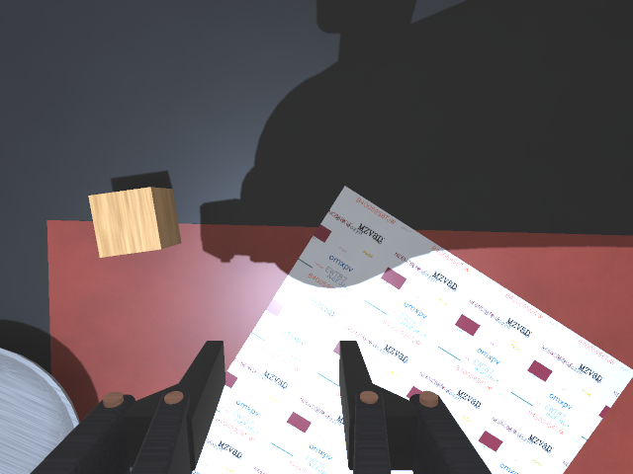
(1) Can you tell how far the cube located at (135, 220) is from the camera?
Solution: Looks like 21.5cm.
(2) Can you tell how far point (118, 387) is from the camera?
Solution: Looks like 25.6cm.
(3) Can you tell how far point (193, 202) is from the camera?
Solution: Looks like 24.7cm.
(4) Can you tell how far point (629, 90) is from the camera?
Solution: Looks like 24.1cm.
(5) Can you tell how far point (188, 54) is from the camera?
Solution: Looks like 24.0cm.
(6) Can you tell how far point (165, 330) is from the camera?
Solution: Looks like 25.3cm.
